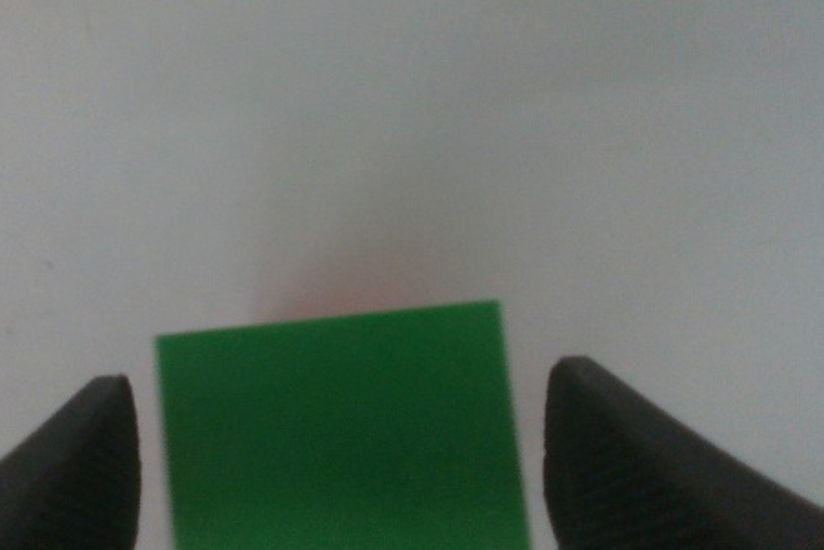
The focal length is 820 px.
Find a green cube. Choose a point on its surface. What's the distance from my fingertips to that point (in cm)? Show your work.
Where the fingertips would meet: at (356, 424), depth ≈ 11.9 cm
Green cube: at (341, 428), depth ≈ 12.4 cm
Forward = object depth - fingertip depth = 12.4 - 11.9 = 0.5 cm
Right of the fingertips ≈ -0.2 cm
Down from the fingertips ≈ 0.2 cm
Total distance = √(forward² + right² + down²) = √(0.5² + (-0.2)² + 0.2²) = 0.6 cm
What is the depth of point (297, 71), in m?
0.220
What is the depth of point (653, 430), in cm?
9.4
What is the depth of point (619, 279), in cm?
21.0
